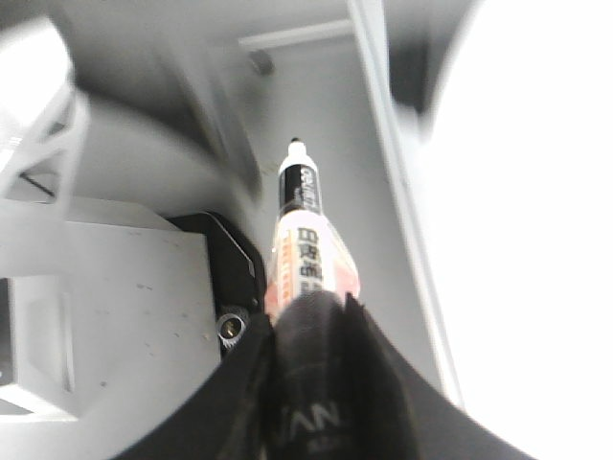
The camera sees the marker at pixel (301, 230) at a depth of 13.7cm.
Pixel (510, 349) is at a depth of 33.6cm.
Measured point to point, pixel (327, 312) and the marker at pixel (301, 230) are 3.3cm apart.
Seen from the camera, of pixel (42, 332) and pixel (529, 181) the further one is pixel (42, 332).
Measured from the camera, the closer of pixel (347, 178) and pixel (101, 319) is pixel (101, 319).
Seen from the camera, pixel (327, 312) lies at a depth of 11.1cm.
